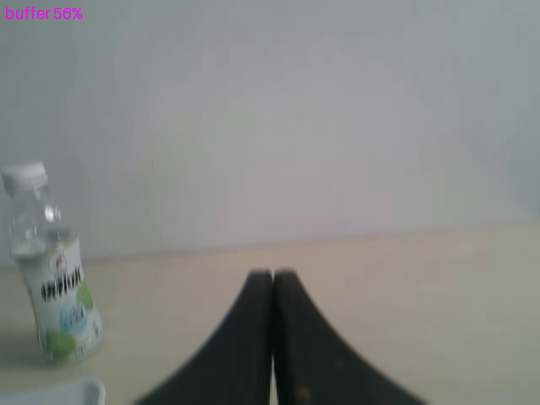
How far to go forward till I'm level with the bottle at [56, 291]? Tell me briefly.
Close to 11.3 inches.
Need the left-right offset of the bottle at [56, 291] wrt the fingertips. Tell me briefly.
That's 9.0 inches left.
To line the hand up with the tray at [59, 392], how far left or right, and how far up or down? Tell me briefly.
Correction is 8.3 inches left and 10.6 inches down.
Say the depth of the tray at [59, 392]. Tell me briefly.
About 16.7 inches from the camera.
